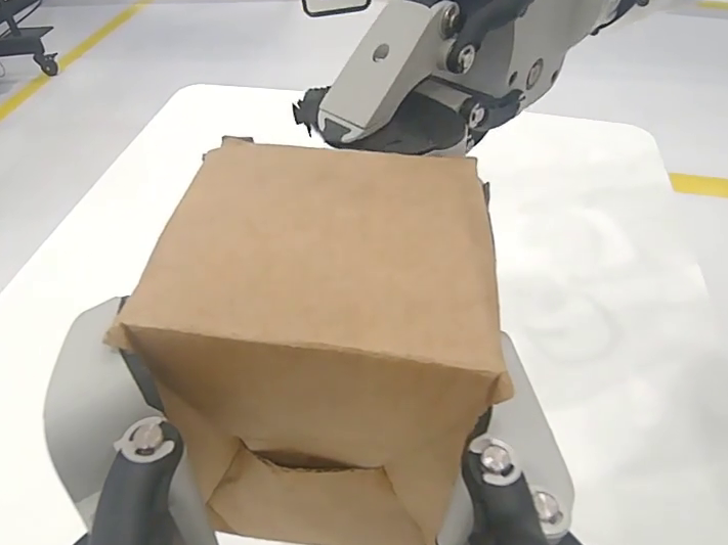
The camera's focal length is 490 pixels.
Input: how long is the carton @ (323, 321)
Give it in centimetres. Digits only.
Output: 11
